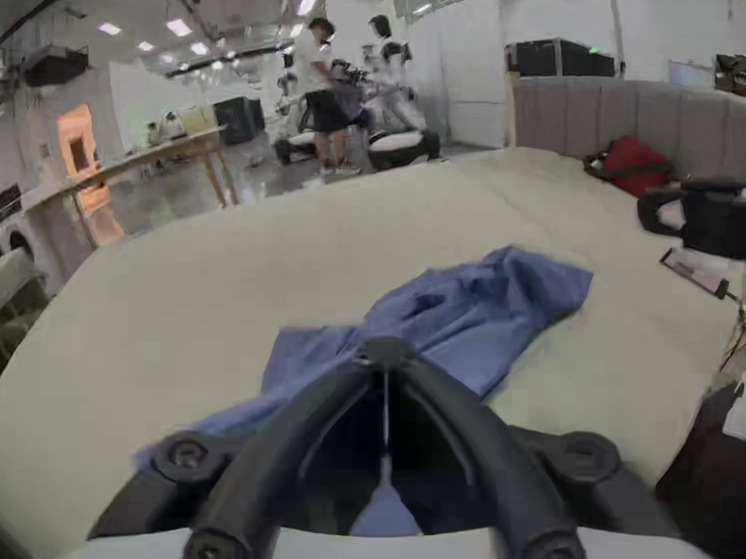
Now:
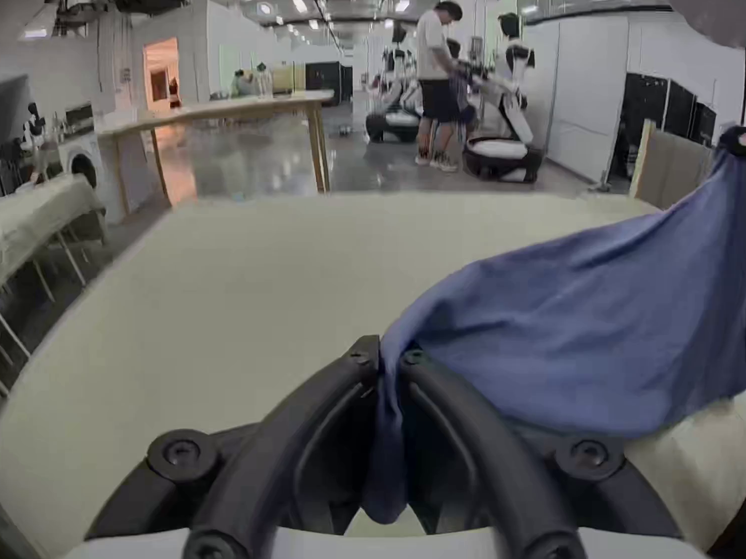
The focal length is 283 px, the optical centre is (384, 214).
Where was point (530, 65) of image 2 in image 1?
[407, 58]
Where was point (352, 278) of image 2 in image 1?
[214, 265]
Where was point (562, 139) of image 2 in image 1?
[458, 119]
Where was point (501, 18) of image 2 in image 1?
[374, 21]
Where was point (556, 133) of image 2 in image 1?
[453, 115]
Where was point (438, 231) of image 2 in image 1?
[296, 215]
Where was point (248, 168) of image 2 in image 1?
[174, 214]
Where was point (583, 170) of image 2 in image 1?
[485, 141]
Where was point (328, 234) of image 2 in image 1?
[205, 240]
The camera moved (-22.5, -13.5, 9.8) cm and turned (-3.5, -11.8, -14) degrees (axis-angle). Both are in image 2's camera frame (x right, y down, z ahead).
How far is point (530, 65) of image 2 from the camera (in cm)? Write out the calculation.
In image 1: (407, 58)
Lens distortion: too large to triangulate
Estimated depth ≈ 204.4 cm
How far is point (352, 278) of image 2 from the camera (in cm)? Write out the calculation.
In image 1: (214, 265)
Lens distortion: too large to triangulate
Estimated depth ≈ 57.7 cm
